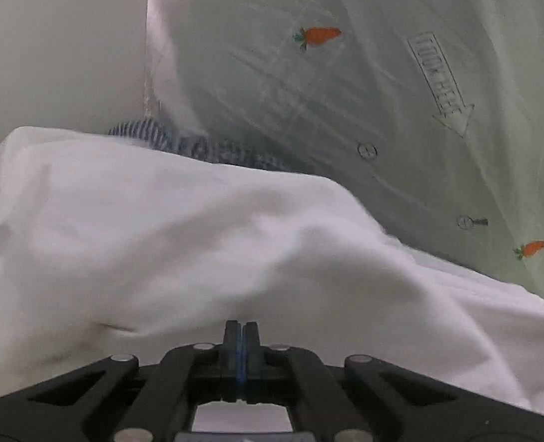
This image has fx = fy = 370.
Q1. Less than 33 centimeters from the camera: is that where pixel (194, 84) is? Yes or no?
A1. No

